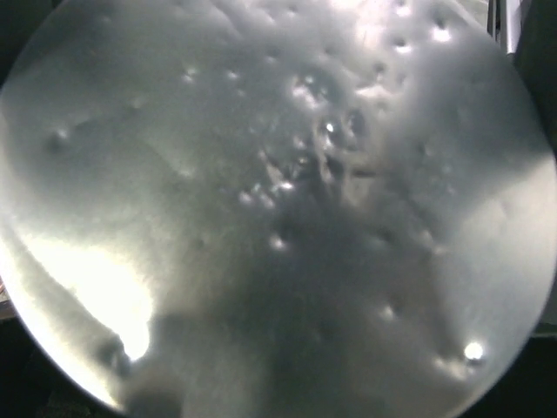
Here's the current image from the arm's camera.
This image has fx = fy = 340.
Give me the range from the camera to the spot at pixel x=144, y=308. Give it in cm.
Answer: approx. 4.8 cm
Between the spot at pixel x=175, y=267 and the spot at pixel x=23, y=234, how far is it, in cm?
Answer: approx. 2.2 cm
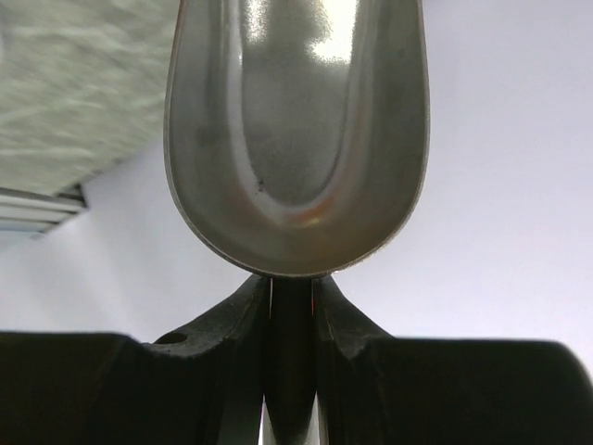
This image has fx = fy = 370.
Give me the range from the camera to the spot at pixel x=249, y=136. Give it in cm.
Answer: approx. 12.7 cm
Between the spot at pixel x=324, y=121 and the spot at pixel x=268, y=363, how far is it, in cm?
Answer: approx. 8.2 cm
